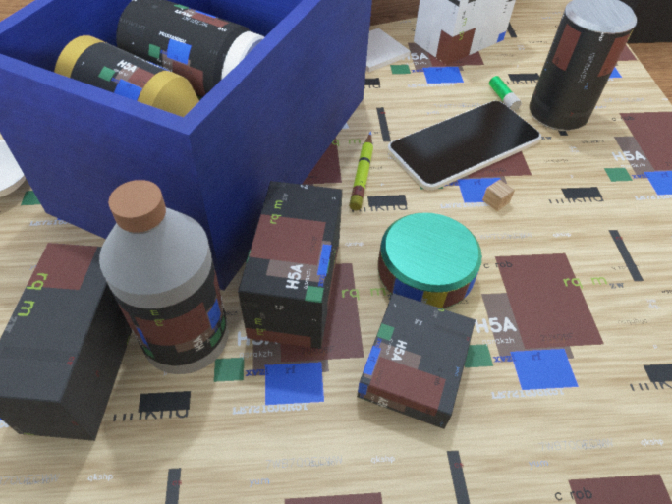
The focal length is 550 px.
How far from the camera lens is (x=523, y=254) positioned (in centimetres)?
50.5

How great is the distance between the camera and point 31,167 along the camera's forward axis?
0.460 metres

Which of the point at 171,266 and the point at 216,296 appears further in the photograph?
the point at 216,296

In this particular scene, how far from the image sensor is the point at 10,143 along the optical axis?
0.446 m

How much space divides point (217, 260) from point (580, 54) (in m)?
0.401

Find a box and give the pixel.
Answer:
(58, 349)

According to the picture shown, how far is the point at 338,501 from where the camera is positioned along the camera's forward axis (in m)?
0.367

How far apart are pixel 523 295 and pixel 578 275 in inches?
2.27

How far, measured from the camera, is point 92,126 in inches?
14.71

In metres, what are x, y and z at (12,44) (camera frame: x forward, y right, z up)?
(0.410, -0.245, 0.157)

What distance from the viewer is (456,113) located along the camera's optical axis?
0.629 m

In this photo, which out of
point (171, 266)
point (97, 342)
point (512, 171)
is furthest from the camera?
point (512, 171)

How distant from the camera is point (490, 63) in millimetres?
693

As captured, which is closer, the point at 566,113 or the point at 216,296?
the point at 216,296

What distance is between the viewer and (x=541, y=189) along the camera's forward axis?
0.558m

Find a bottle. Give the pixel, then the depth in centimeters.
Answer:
[164, 280], 33.3 centimeters

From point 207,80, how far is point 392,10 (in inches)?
14.64

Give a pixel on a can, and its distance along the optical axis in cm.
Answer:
(581, 61), 54.7 cm

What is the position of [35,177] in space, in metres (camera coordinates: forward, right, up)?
(0.470, -0.261, 0.065)

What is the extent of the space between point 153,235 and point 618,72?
2.035ft
